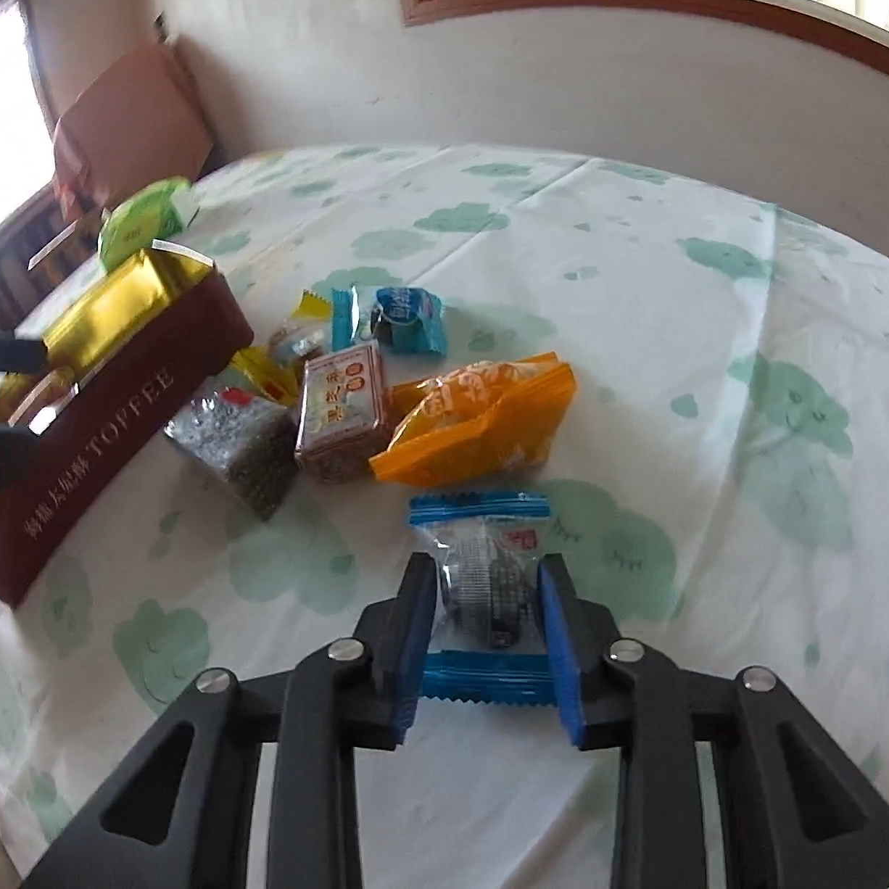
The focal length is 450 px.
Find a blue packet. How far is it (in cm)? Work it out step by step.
Position in the image: (402, 317)
Opposite edges: (388, 347), (390, 287)
Size in the image = √((390 - 388)² + (347 - 287)²) = 60 px
True size ≈ 2.6 cm
Depth = focal length · true size / size in the image = 450 · 2.6 / 60 = 19.5 cm
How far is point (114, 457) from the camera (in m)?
0.172
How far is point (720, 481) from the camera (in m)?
0.140
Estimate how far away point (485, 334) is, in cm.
19.9
